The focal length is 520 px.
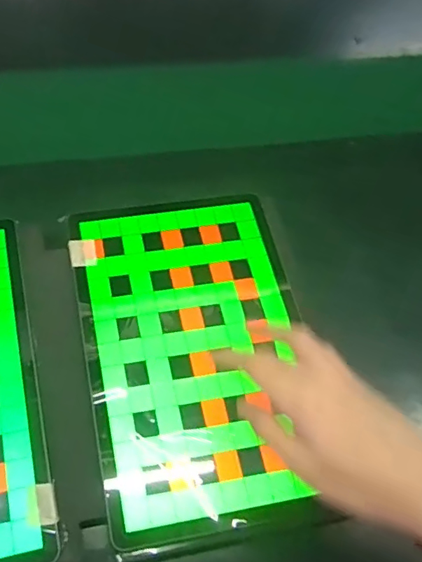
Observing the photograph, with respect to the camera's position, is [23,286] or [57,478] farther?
[23,286]

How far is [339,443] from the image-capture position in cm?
26.7

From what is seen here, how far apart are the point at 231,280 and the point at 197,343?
6.1 centimetres

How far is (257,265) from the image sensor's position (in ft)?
1.390

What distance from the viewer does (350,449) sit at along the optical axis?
0.871 ft

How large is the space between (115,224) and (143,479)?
201 mm

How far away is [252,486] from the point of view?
342mm

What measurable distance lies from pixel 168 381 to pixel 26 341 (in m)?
0.106

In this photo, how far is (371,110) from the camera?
0.591 metres

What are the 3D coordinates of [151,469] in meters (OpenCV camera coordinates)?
(-0.040, 0.125, 0.335)

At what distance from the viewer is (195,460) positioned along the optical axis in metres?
0.342

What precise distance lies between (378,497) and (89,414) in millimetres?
183

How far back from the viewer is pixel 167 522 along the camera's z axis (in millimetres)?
321

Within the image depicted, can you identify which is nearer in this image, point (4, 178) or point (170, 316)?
point (170, 316)

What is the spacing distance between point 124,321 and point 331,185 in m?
0.255

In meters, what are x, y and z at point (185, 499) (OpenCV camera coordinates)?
(-0.018, 0.141, 0.329)

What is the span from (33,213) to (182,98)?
0.207m

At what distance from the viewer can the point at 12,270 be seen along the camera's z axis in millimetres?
380

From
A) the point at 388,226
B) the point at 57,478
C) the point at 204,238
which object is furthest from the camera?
the point at 388,226

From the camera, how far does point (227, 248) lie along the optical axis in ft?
1.400

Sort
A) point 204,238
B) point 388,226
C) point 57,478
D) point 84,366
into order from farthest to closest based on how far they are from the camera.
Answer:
point 388,226 > point 204,238 > point 84,366 > point 57,478

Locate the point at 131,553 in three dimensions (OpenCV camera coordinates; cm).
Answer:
(-5.1, 17.2, 31.7)

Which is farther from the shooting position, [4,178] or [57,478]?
[4,178]
